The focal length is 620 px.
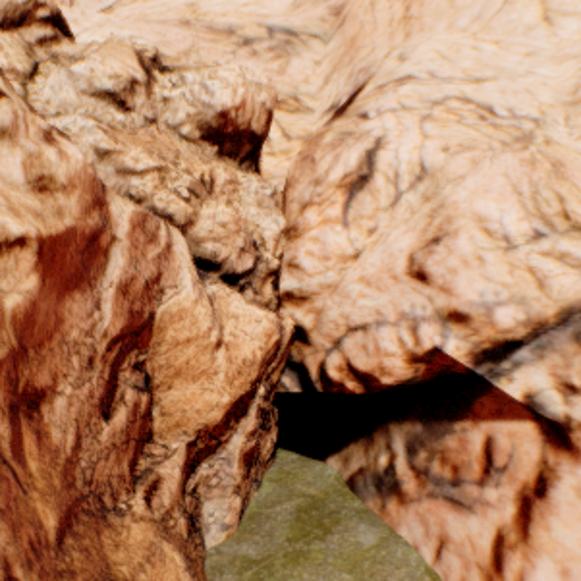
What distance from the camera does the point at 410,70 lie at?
18.5 m

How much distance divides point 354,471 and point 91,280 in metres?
9.89

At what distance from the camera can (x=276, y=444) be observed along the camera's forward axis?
17.9 meters

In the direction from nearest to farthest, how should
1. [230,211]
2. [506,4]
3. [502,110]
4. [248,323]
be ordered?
1. [248,323]
2. [230,211]
3. [502,110]
4. [506,4]

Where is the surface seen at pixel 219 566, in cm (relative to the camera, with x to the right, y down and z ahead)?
(-159, 625, 1307)

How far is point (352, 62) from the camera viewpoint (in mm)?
22394

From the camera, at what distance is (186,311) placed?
37.1ft

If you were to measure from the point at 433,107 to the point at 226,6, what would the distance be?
61.2ft

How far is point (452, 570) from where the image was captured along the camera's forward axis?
12547 mm

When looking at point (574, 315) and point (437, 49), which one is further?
point (437, 49)

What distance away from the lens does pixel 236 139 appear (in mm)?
16245

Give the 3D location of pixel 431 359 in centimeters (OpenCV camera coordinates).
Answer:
(281, 153, 1331)

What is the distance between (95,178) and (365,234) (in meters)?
7.68

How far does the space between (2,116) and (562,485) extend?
410 inches

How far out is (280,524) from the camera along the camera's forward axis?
1472 centimetres

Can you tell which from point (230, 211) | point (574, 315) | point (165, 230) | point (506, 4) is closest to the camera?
point (165, 230)

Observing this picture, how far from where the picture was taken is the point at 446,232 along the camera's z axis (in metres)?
13.5

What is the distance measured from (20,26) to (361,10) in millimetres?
12334

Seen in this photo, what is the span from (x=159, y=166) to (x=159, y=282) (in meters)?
3.58

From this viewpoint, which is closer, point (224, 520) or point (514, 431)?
point (514, 431)

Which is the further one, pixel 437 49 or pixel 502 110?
pixel 437 49

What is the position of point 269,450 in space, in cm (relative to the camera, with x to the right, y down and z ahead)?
(-61, 444, 1665)

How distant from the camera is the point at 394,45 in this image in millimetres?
21541
